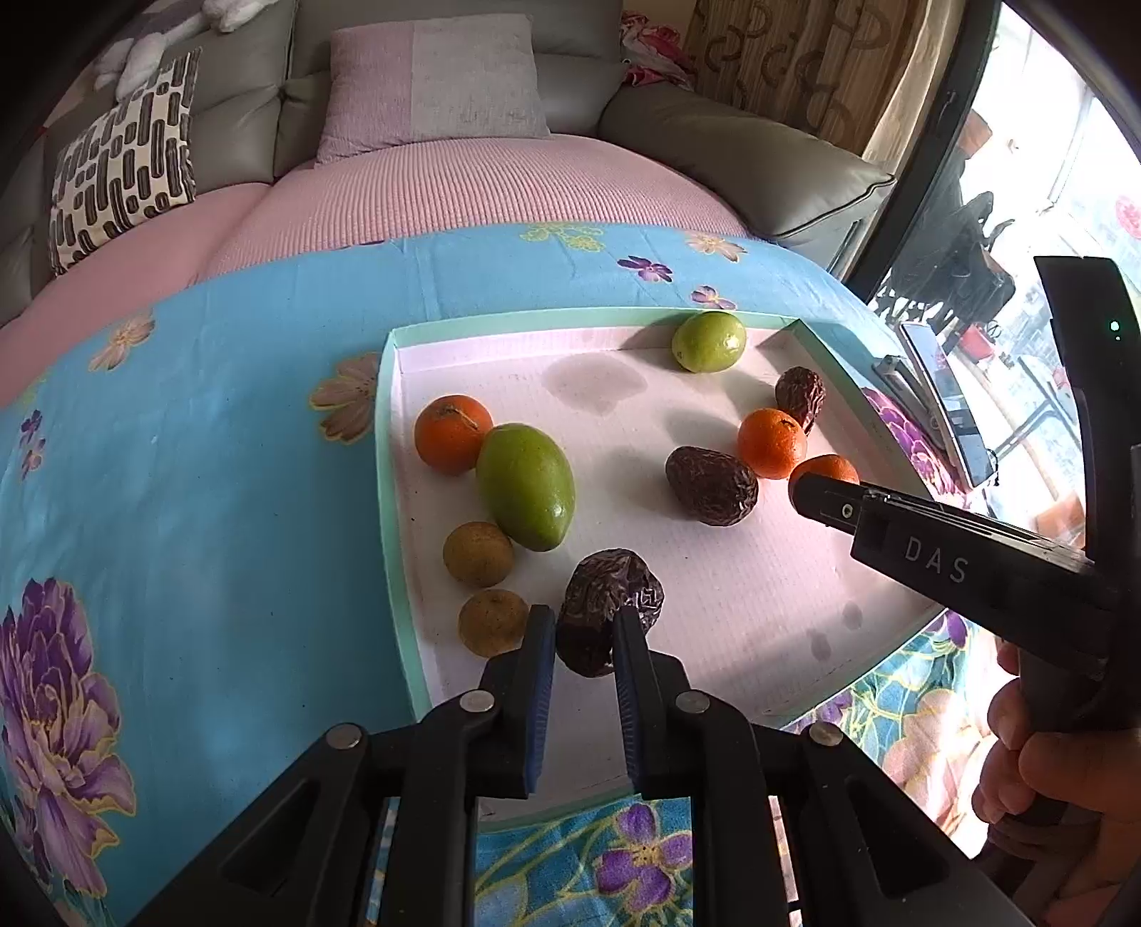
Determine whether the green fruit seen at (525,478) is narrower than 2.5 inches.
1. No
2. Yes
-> 2. Yes
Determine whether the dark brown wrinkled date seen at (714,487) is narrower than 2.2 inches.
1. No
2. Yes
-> 2. Yes
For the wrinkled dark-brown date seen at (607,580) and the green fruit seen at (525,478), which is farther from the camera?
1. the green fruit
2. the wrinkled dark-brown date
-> 1. the green fruit
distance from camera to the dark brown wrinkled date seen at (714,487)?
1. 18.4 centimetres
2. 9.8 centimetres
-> 1. 18.4 centimetres
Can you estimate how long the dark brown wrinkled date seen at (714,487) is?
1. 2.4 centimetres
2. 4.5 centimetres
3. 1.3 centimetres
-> 2. 4.5 centimetres
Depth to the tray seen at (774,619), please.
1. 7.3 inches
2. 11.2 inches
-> 1. 7.3 inches
